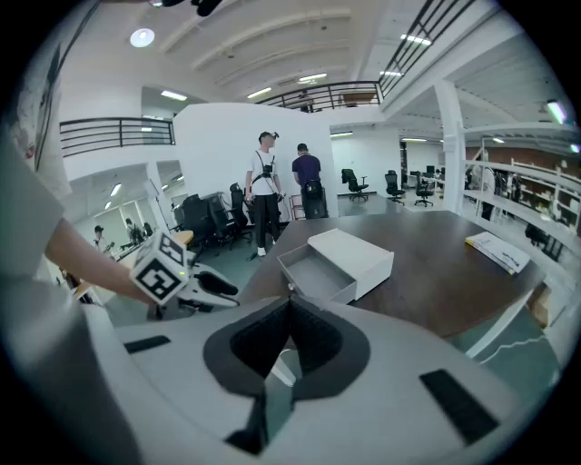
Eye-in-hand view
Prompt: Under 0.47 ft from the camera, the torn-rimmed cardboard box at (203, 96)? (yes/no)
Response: not in frame

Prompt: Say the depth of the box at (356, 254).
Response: 1.2 ft

